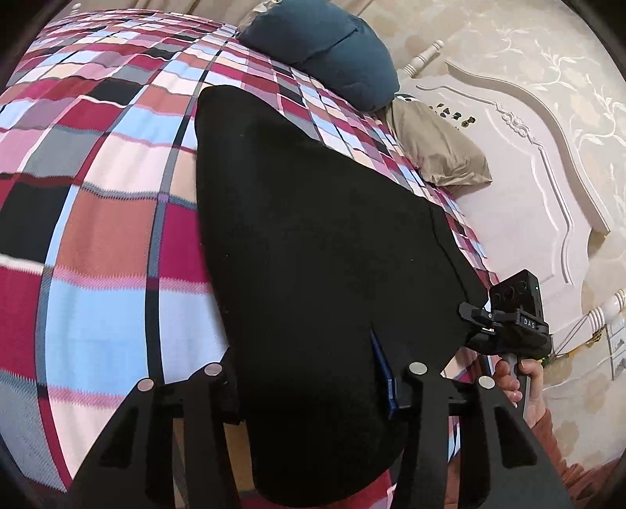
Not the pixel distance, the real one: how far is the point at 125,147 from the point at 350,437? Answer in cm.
22.8 cm
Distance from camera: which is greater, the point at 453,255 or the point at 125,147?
the point at 453,255
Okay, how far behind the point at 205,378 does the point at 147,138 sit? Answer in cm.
7.4 cm
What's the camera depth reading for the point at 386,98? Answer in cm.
63.5 cm
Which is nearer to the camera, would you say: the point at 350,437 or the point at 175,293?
the point at 350,437
